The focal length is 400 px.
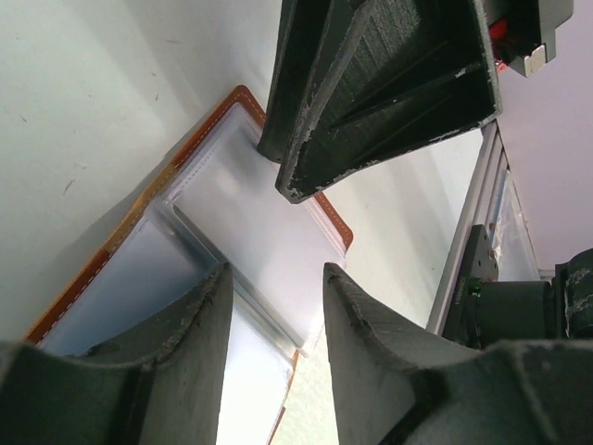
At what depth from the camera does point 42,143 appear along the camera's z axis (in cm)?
11.4

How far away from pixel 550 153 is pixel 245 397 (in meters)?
0.57

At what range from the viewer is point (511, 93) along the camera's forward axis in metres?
0.53

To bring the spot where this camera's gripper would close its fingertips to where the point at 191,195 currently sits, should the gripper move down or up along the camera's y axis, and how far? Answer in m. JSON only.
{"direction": "up", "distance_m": 0.028}

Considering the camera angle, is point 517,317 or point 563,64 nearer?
point 517,317

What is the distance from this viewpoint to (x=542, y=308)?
12.49 inches

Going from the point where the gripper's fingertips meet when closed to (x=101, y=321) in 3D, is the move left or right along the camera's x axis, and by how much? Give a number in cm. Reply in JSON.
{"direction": "left", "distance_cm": 5.1}

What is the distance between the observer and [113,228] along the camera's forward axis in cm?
12.8

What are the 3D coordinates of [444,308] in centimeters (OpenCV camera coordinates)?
(12.3, 7.1, 33.5)

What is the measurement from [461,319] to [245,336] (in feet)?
0.80

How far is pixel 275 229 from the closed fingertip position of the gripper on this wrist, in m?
0.03

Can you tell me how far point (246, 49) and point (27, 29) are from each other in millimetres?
96

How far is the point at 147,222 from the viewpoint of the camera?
0.13m

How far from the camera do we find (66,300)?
11.3 cm

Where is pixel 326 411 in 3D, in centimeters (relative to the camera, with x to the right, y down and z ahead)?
(1.5, 9.6, 20.3)

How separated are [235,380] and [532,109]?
0.55 metres

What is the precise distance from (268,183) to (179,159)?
0.04m

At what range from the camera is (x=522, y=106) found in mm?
537

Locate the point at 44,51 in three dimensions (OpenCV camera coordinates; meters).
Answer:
(-0.077, -0.052, 0.118)

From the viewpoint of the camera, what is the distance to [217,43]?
174 mm

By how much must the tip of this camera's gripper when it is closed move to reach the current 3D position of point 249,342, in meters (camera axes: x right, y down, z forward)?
(-0.012, 0.030, 0.011)

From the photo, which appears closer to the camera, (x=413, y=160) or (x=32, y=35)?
(x=32, y=35)

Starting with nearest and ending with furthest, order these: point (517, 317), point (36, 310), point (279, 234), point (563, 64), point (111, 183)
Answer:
point (36, 310)
point (111, 183)
point (279, 234)
point (517, 317)
point (563, 64)

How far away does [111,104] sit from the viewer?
133mm

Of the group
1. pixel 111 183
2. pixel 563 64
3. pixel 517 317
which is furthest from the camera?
pixel 563 64

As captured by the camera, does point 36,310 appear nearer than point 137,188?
Yes

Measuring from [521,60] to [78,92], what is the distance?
13.9 centimetres
